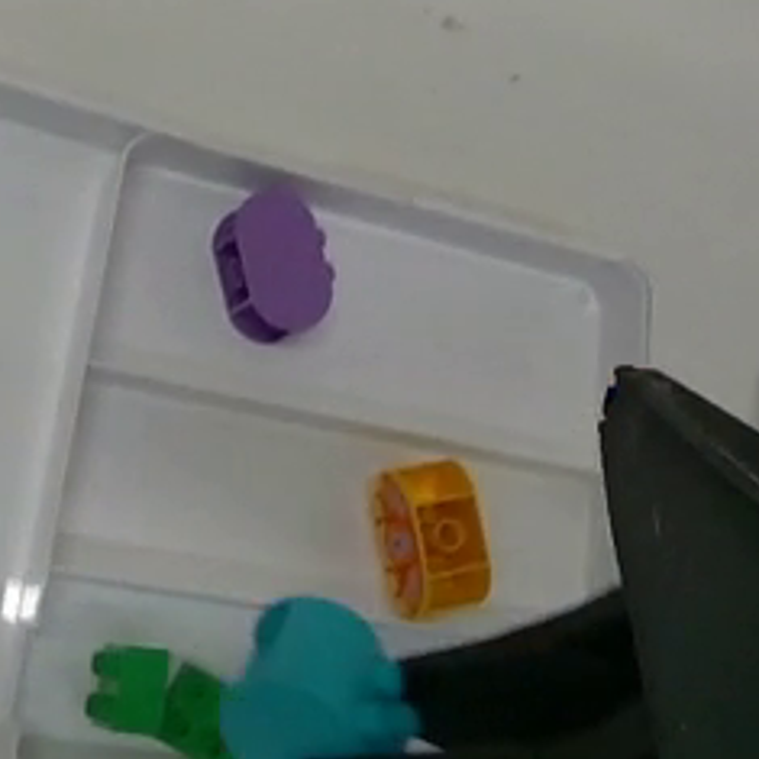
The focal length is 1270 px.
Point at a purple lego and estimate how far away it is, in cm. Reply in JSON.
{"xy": [266, 243], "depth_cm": 54.7}
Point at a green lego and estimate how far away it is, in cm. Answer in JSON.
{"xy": [127, 702], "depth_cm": 49.1}
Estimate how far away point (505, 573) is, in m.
0.585
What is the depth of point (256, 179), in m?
0.576
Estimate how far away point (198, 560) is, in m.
0.533
